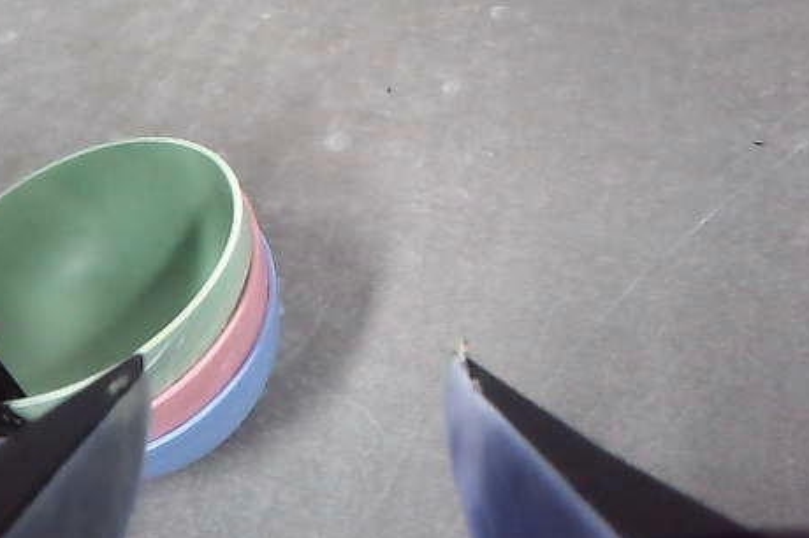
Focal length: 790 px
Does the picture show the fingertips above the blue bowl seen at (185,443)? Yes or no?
yes
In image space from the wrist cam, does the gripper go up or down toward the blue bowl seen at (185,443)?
down
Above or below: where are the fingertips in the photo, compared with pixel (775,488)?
above
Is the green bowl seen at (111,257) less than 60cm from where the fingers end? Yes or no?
yes
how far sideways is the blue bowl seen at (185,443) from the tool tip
left by 4.3cm
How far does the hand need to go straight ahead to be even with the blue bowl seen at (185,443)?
13.7cm
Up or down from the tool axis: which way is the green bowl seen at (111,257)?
down
